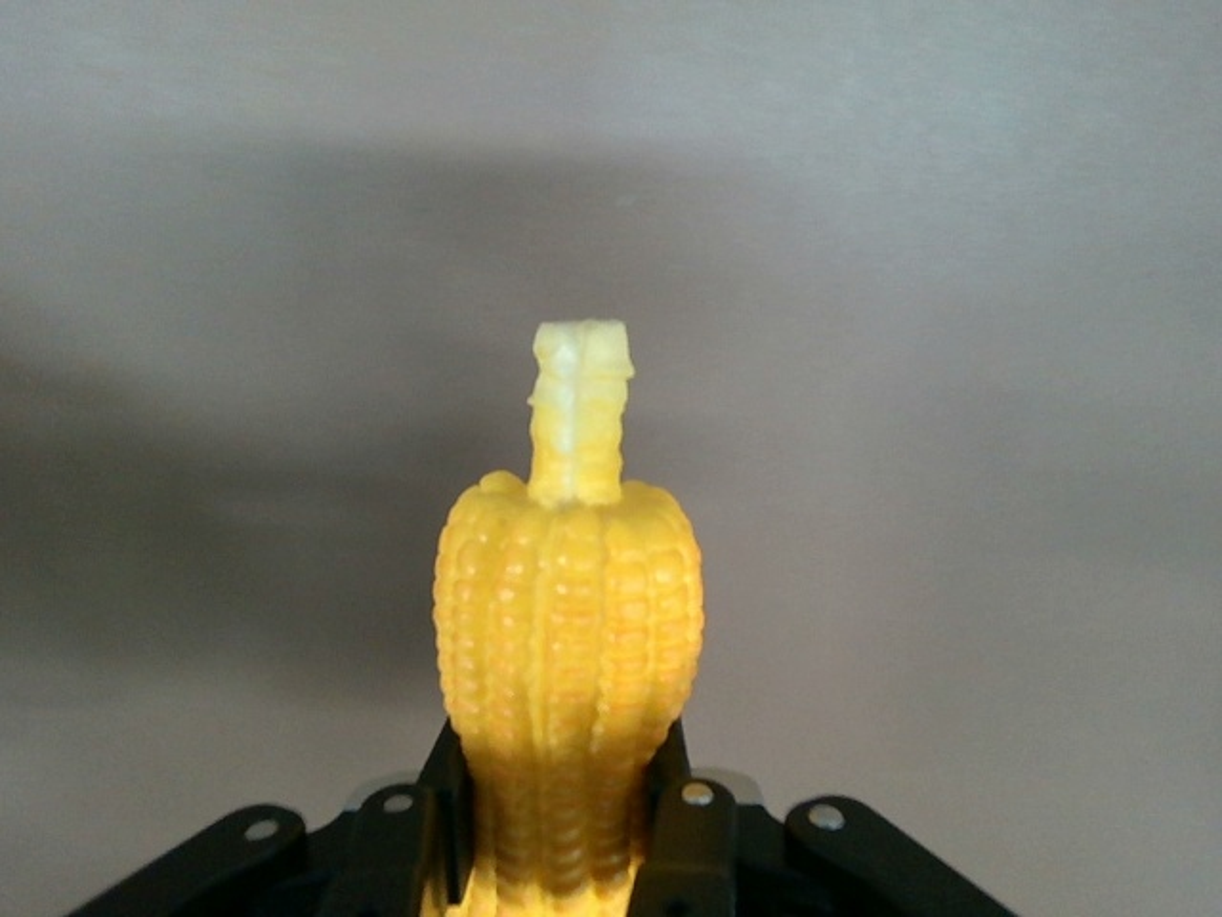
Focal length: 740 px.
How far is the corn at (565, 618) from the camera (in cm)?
12.8
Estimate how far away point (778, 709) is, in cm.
36.1
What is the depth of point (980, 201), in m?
0.264
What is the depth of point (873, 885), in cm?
9.3
